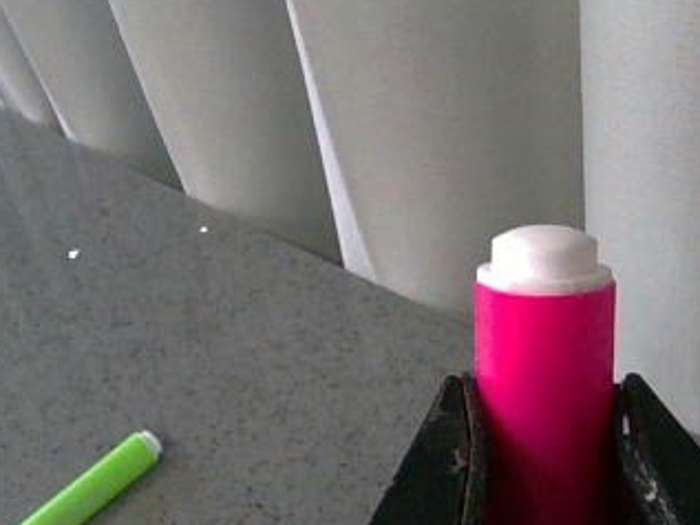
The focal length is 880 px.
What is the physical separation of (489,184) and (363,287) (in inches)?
3.88

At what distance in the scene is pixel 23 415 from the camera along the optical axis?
0.428m

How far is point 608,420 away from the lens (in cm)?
8.8

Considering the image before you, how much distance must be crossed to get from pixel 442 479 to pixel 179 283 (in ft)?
1.366

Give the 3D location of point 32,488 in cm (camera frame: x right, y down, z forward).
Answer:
(-13.3, 9.5, 39.3)

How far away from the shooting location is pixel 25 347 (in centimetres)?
46.6

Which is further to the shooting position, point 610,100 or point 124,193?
point 124,193

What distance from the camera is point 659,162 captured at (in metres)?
0.266

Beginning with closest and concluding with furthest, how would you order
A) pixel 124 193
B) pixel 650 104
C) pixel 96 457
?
pixel 650 104
pixel 96 457
pixel 124 193

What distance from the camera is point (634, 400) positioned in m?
0.089

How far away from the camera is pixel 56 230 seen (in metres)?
0.544

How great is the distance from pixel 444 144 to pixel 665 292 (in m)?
0.125

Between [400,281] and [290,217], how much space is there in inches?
4.18

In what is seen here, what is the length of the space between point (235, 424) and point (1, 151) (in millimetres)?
331

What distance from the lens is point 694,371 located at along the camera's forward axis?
32.0cm

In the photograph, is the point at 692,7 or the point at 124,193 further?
the point at 124,193

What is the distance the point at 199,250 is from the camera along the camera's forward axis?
0.505m

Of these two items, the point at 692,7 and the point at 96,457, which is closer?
the point at 692,7

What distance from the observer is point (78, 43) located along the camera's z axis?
20.73 inches

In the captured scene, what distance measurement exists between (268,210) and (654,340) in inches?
10.44

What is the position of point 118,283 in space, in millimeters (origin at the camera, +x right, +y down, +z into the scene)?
(-124, 11, 493)

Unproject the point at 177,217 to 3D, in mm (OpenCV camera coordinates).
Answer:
(-100, -27, 532)

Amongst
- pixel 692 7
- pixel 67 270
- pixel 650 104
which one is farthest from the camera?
pixel 67 270
